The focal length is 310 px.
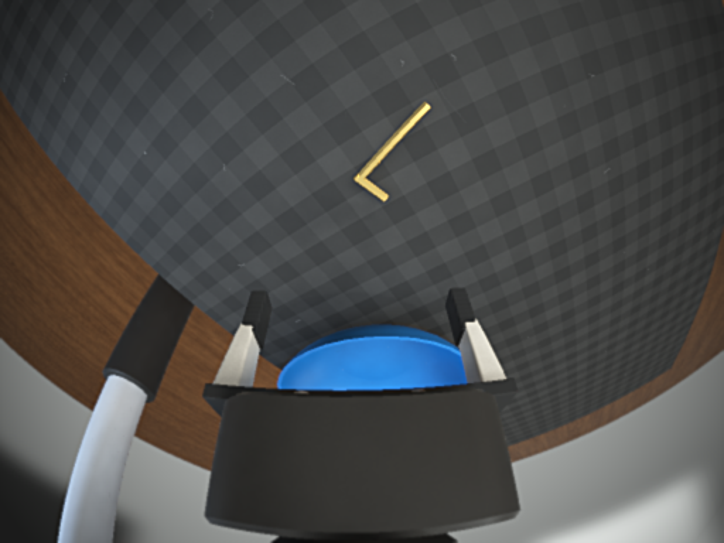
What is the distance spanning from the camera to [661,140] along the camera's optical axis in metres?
0.145

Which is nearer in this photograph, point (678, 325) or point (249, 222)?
point (249, 222)

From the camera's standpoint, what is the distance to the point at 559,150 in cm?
16.3

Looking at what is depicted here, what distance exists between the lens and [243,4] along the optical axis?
0.112m

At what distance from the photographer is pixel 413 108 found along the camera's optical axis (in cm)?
15.3

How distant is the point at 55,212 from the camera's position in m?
0.932

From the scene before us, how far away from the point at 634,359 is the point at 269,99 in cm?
56.5

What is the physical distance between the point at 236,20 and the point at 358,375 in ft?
1.031

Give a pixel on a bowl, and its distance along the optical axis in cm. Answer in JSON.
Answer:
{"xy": [375, 361], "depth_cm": 29.5}

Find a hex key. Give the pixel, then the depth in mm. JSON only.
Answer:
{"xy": [386, 150], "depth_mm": 165}

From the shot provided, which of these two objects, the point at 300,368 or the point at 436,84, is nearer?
the point at 436,84

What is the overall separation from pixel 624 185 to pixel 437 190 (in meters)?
0.155

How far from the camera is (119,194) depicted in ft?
0.586

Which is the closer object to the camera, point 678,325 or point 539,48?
point 539,48

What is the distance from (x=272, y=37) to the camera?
0.412 feet

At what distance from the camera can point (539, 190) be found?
18.2cm

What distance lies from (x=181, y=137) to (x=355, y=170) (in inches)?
4.37

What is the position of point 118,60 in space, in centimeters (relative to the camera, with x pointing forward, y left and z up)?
(11.8, 14.9, 12.9)

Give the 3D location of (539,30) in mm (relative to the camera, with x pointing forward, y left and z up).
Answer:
(116, -98, 133)
